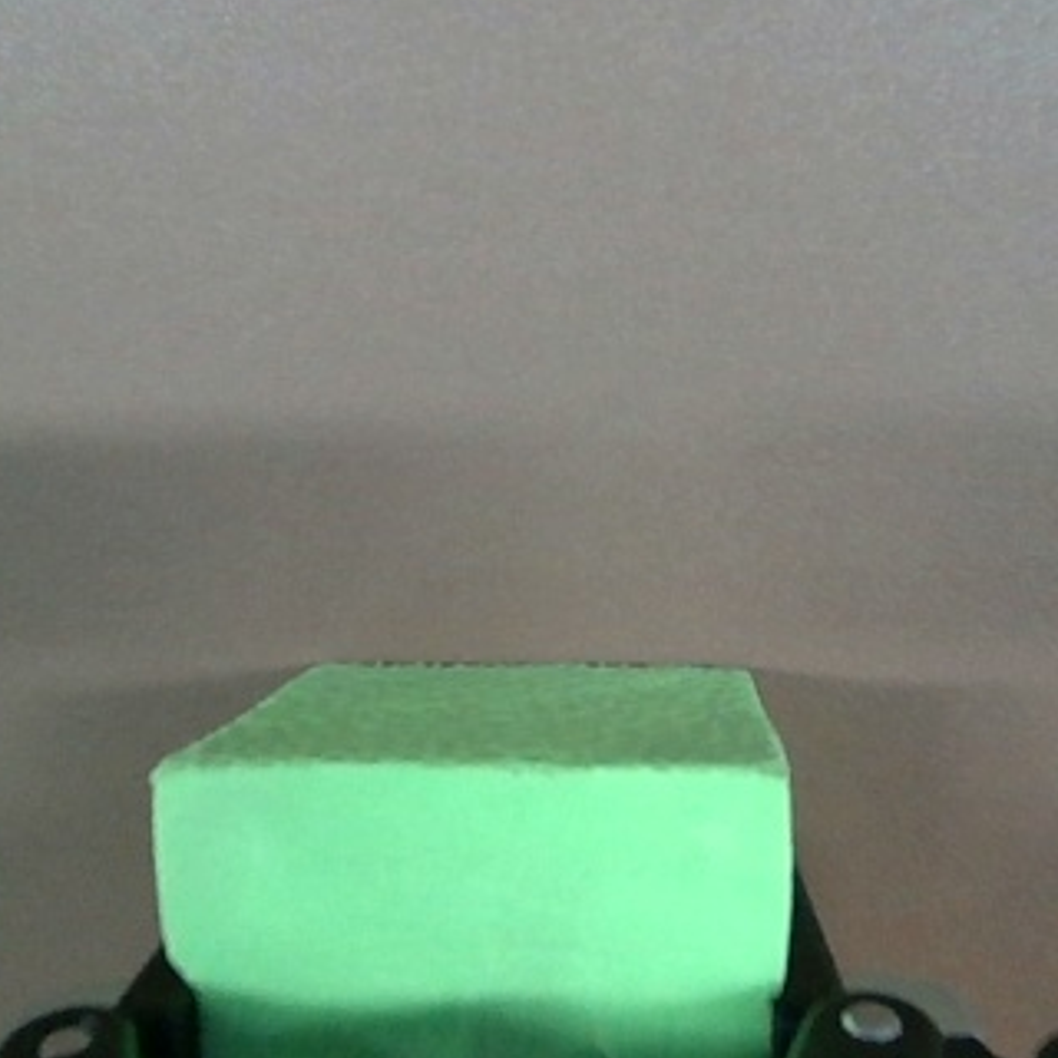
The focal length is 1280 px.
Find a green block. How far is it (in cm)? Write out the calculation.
Pixel: (477, 900)
Edges: (166, 940), (785, 940)
Span in the image = 785 - 166 = 619 px
Actual span ~ 5.8 cm
Distance from the camera = focal length * actual span / span in the image = 1280 * 5.8 / 619 = 12.0 cm
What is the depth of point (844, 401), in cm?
17.6
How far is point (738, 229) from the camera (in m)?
0.172
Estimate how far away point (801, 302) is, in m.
0.174
